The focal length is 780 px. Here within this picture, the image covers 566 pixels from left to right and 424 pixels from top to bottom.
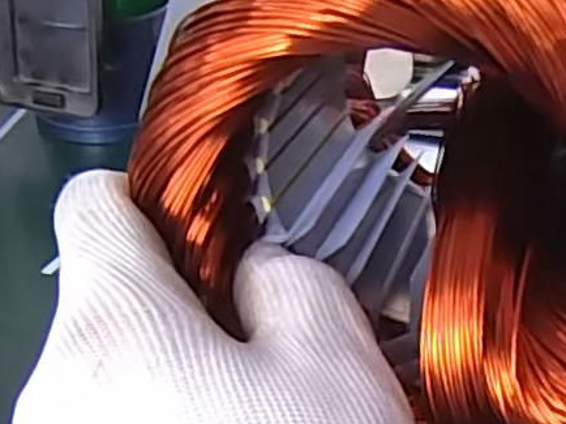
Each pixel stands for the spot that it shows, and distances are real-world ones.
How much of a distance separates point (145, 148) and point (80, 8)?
0.32 m

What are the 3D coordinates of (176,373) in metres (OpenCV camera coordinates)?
(-0.019, 0.029, 0.136)

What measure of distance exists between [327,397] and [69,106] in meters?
0.37

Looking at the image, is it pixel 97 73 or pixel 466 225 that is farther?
pixel 97 73

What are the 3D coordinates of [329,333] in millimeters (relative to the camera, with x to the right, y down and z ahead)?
(9, 24, 152)

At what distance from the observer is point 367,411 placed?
14.0 cm

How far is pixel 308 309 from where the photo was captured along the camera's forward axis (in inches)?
6.21

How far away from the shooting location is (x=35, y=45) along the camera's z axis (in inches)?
18.69

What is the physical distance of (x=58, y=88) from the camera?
0.48m

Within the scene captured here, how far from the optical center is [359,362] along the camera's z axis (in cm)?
14.8

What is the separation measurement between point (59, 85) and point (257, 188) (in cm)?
30.9

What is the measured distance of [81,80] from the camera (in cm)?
47.1

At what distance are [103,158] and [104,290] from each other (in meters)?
0.37

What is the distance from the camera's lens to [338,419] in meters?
0.14

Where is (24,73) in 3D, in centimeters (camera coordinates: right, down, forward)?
(-16.1, -8.5, 48.5)

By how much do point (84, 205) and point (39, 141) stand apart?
14.37 inches

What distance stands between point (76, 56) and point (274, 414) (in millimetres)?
378

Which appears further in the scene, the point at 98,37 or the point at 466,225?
the point at 98,37

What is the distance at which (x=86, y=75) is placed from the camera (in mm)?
468

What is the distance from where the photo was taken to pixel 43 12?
0.47m
